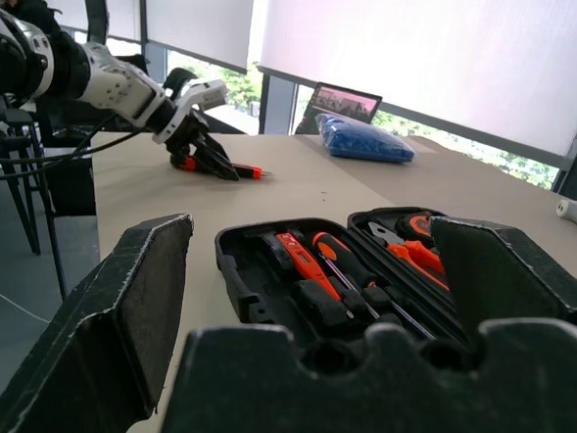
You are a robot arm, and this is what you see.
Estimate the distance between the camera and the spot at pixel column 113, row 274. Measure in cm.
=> 6.4 cm
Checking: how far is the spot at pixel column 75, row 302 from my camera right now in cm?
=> 5.9 cm
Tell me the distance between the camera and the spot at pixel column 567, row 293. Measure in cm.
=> 6.1 cm
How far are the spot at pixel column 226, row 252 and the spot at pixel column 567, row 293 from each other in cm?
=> 31.7 cm
